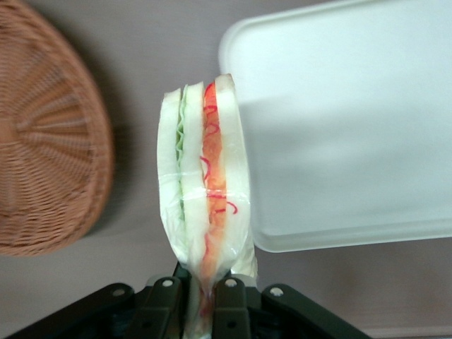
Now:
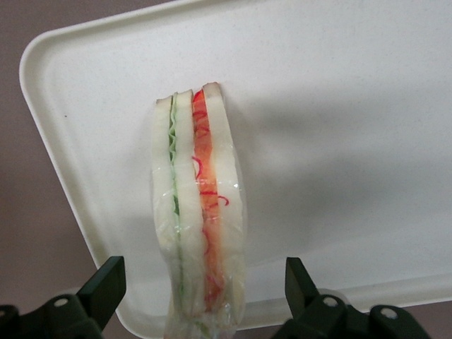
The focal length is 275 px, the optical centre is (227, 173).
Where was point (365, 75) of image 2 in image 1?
out of view
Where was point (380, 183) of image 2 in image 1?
out of view
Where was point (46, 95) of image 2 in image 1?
[232, 63]
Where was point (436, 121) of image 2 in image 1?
out of view
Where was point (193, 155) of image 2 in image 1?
moved
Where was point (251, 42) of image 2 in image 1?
[381, 31]
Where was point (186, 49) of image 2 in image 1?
[335, 34]
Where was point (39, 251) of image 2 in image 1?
hidden
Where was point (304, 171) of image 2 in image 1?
[404, 126]
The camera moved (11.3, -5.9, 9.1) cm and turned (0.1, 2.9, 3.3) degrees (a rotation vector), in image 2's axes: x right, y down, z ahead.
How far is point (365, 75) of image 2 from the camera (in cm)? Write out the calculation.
Match in image 1: out of view, so can't triangulate
Estimated depth ~ 18.8 cm
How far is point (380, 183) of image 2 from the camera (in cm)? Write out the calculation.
Match in image 1: out of view, so can't triangulate
Estimated depth ~ 21.4 cm
